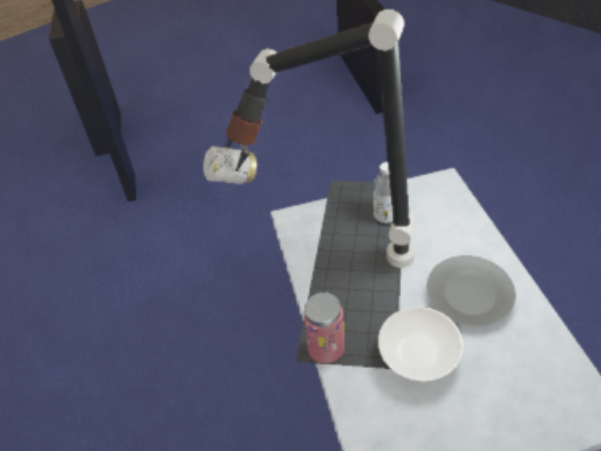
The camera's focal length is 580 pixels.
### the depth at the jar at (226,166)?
1.39 m.

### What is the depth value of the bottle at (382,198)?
1.50 m.

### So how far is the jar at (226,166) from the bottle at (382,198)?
0.41 m.

